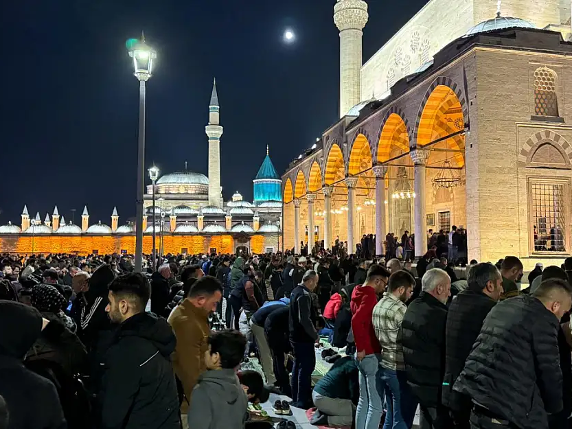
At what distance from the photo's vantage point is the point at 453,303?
11.5 feet

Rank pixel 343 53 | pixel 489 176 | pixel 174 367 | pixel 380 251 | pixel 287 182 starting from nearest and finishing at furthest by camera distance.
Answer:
pixel 174 367 → pixel 489 176 → pixel 380 251 → pixel 343 53 → pixel 287 182

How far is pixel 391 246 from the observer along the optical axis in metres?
19.8

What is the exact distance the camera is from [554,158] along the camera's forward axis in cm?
1399

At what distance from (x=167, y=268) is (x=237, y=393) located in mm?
5491

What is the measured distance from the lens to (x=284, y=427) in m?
4.78

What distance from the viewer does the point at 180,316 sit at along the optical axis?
3377 millimetres

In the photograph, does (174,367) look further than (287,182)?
No

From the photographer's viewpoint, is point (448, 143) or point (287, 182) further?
point (287, 182)

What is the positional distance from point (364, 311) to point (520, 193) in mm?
10595

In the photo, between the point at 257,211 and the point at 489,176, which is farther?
the point at 257,211

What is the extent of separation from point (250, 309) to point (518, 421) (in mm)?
5273

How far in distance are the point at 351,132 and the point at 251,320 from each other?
17.3 metres

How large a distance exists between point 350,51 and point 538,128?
17798mm

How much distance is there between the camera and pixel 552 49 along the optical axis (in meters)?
14.1

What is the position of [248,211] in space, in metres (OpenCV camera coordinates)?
(-3.47, -0.25, 53.35)

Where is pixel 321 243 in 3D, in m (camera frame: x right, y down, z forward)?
(1.83, 1.48, 29.11)

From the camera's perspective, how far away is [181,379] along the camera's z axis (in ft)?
10.7

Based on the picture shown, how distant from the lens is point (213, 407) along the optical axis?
2.58 meters

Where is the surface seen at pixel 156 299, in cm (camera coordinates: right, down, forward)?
(-157, 103, 690)

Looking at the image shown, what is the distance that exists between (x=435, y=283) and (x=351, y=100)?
28.4 meters

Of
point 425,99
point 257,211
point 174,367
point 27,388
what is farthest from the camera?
point 257,211

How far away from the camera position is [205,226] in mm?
50194
